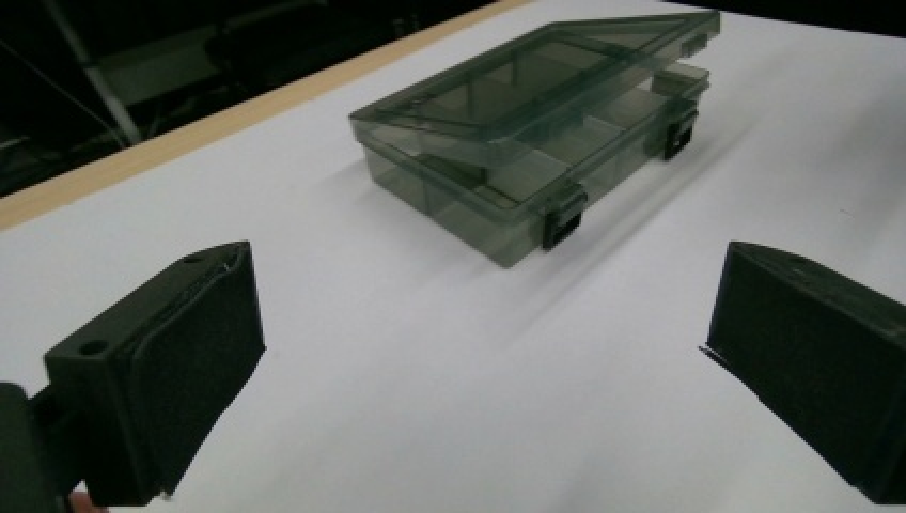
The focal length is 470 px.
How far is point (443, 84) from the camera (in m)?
0.318
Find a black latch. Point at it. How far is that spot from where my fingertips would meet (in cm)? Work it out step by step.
Where the fingertips would meet: at (492, 287), depth ≈ 11.4 cm
Black latch: at (567, 201), depth ≈ 23.4 cm
Ahead = object depth - fingertip depth = 23.4 - 11.4 = 12.0 cm
Right of the fingertips ≈ 4.8 cm
Down from the fingertips ≈ -3.5 cm
Straight-line distance = sqrt(ahead^2 + right^2 + down^2) = sqrt(12.0^2 + 4.8^2 + (-3.5)^2) = 13.4 cm
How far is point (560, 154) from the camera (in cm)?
29.8
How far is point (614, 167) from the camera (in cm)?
27.0
